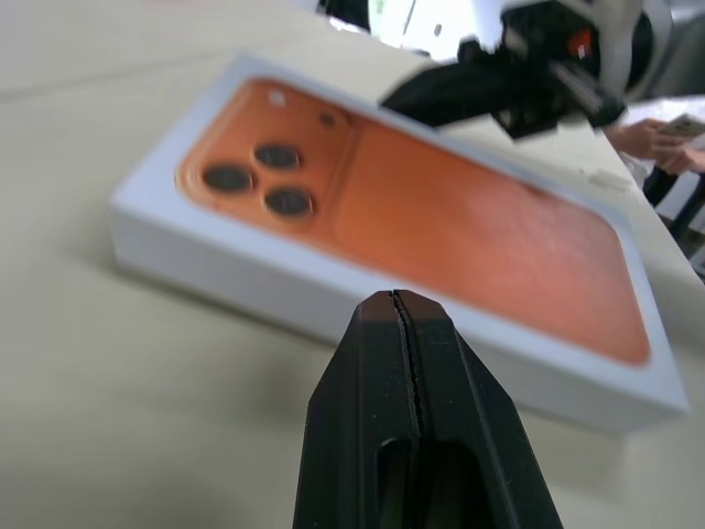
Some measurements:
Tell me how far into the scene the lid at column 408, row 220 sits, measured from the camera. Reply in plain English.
About 14.4 centimetres.
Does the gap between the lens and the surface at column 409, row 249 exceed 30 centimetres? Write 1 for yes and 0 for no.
0
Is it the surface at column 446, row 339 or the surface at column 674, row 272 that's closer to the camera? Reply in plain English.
It's the surface at column 446, row 339.
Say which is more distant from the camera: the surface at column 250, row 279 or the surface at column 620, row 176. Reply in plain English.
The surface at column 620, row 176 is the farther one.
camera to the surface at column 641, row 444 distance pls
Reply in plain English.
Its depth is about 15.2 centimetres.
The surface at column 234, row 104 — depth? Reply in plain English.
That's 15.6 centimetres.
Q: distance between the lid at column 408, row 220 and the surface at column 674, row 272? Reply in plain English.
It's about 24.5 centimetres.
